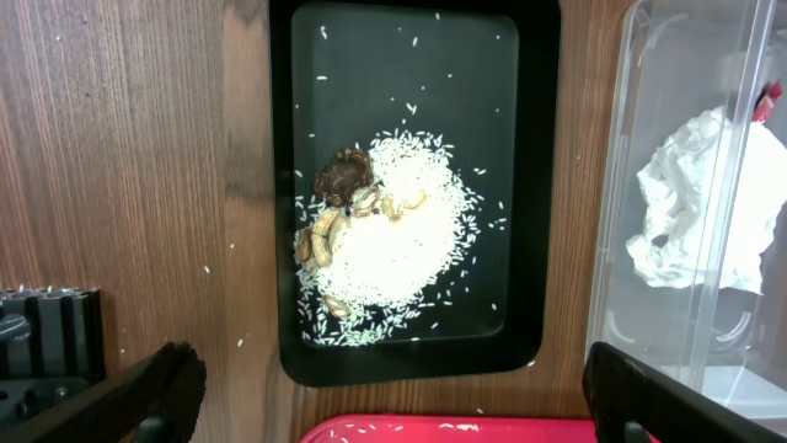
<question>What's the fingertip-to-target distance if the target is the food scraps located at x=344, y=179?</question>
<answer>Approximately 195 mm.</answer>
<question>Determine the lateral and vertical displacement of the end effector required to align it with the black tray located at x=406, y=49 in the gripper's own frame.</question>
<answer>Move the gripper 8 mm right and 58 mm up.</answer>
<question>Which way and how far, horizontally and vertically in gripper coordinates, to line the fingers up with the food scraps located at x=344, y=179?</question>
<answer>Shift 34 mm left and 22 mm down.</answer>
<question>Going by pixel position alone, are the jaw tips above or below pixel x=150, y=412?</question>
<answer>In the image, the jaw tips are above pixel x=150, y=412.</answer>
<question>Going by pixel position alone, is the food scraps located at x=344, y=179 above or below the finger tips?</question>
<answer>The food scraps located at x=344, y=179 appears above the finger tips in the photo.</answer>
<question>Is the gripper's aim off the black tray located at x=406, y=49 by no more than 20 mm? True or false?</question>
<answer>false</answer>
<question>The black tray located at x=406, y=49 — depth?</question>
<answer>It's 286 mm away.</answer>
